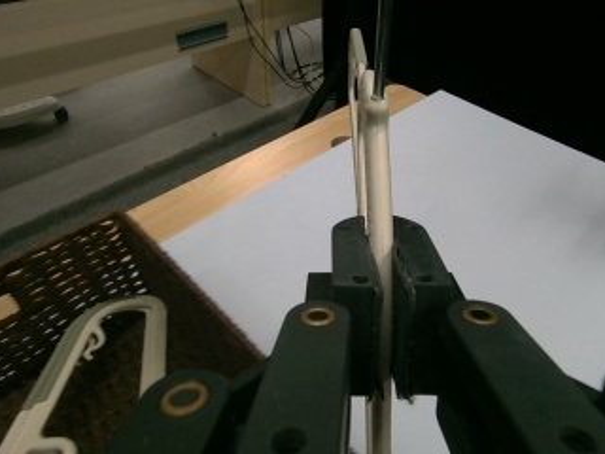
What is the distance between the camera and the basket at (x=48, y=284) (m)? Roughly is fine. 0.33
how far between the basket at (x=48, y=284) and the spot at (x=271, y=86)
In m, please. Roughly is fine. 1.62
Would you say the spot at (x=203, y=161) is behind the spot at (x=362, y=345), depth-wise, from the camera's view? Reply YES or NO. YES.
